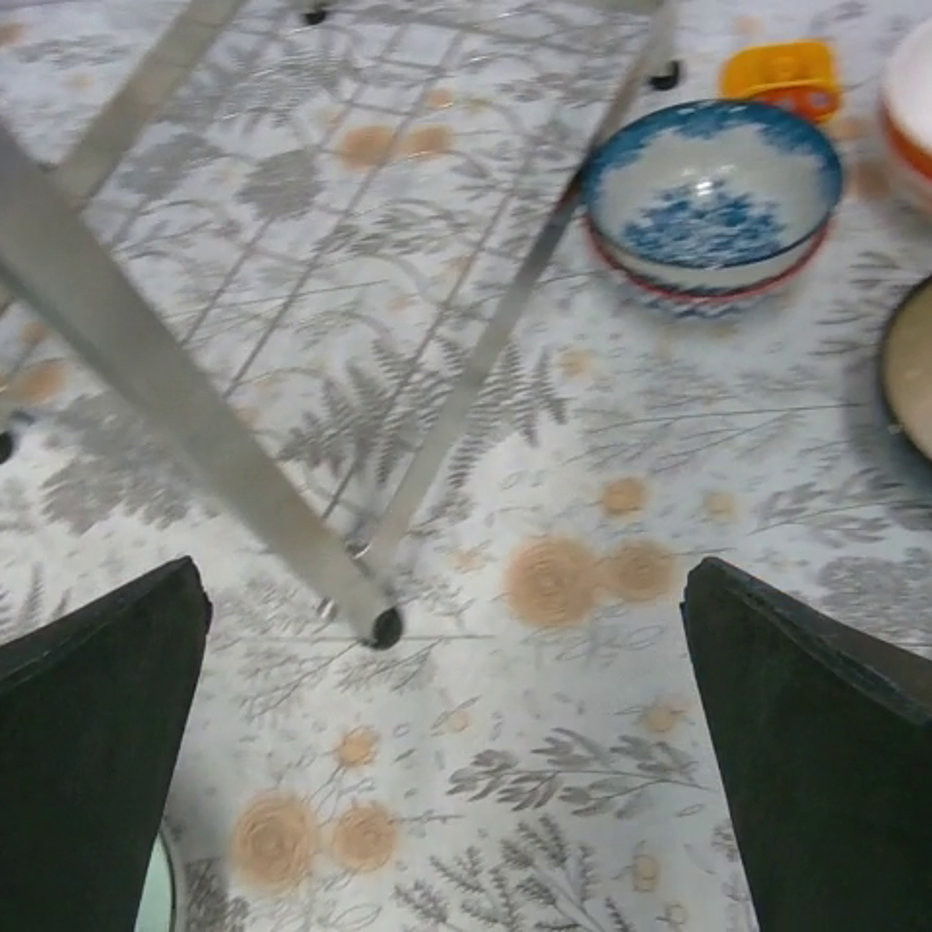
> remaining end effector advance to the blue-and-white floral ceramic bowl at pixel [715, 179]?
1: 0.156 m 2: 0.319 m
2
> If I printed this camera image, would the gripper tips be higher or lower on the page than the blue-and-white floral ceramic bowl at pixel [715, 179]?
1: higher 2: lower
2
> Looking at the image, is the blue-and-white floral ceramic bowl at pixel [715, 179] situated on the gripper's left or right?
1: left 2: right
2
